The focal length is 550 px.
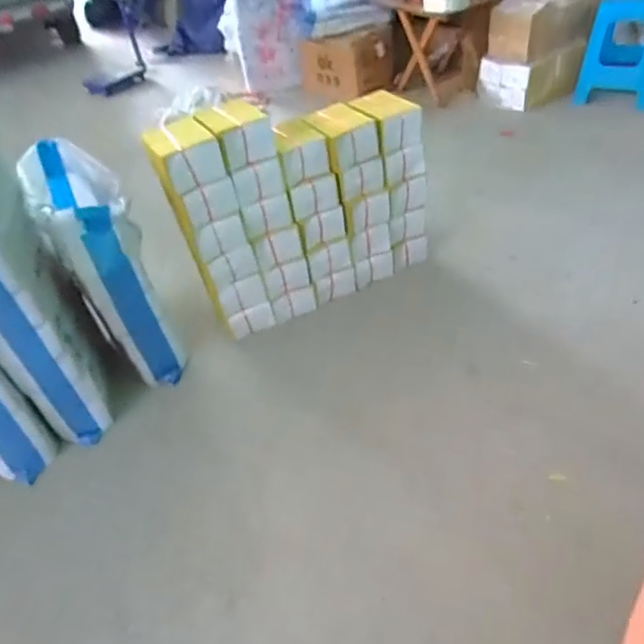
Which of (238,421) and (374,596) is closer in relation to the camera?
(374,596)

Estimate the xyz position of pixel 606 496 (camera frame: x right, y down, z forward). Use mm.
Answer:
(656, 403, 1280)

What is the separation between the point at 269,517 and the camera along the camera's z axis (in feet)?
4.36

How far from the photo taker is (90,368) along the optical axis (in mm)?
1529

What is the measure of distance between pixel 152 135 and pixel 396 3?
169.4cm

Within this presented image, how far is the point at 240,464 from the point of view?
1414mm

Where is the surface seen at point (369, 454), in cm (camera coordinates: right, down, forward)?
(12.4, 34.4, 143.5)

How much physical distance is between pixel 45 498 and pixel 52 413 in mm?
218

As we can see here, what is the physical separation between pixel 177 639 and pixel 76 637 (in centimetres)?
21.2

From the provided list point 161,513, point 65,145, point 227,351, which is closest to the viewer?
point 161,513

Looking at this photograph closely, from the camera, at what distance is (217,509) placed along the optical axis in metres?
1.34

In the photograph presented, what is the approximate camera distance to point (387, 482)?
1.39 meters

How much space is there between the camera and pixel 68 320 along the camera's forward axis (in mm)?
1459

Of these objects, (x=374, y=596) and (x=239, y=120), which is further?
(x=239, y=120)

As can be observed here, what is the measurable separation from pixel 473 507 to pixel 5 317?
3.901ft

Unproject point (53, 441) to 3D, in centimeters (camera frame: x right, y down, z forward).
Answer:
(-74.2, 32.9, 153.3)

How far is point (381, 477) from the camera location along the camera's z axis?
4.586 feet

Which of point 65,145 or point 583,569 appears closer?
point 583,569

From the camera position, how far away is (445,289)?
1.99 meters

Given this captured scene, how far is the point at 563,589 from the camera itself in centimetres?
119.1

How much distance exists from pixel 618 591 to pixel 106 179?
1.57 meters

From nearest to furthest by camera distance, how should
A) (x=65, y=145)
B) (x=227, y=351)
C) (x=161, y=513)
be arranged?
(x=161, y=513), (x=65, y=145), (x=227, y=351)

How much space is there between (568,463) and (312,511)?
63.0 cm
